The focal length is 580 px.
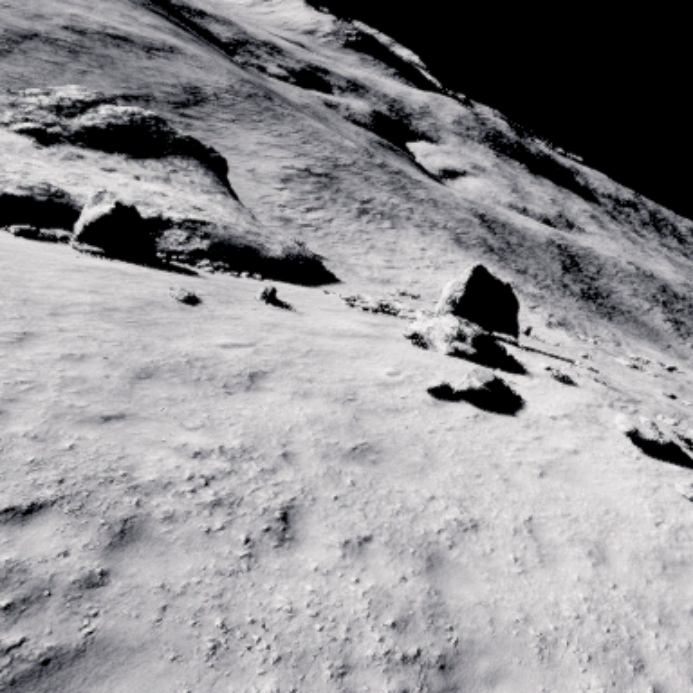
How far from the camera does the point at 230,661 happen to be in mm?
5740

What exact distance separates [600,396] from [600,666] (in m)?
9.43

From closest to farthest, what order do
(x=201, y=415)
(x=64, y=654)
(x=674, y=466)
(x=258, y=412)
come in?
(x=64, y=654), (x=201, y=415), (x=258, y=412), (x=674, y=466)

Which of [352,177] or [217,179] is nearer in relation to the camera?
[217,179]

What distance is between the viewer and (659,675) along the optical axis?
7.32 metres

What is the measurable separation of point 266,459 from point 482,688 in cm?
433

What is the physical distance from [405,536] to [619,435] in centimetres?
747

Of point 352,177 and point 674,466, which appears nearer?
point 674,466

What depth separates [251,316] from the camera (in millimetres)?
15519

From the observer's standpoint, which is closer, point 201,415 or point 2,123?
point 201,415

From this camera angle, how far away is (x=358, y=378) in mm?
13082

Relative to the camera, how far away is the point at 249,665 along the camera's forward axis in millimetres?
5785

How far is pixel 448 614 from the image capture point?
7.29 metres

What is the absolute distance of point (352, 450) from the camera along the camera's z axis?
1010cm

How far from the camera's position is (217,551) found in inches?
274

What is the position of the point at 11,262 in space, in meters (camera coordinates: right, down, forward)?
(-8.24, -2.05, 14.26)

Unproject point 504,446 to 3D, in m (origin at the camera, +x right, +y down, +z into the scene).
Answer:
(3.23, 2.06, 11.77)

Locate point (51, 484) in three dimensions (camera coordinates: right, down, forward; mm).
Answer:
(-3578, 1681, 6973)

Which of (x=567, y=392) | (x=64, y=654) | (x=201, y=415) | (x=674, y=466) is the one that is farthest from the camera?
(x=567, y=392)

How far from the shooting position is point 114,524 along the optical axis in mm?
6753

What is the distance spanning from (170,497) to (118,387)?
2893 millimetres

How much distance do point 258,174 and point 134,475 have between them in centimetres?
5531

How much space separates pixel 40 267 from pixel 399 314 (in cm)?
1275
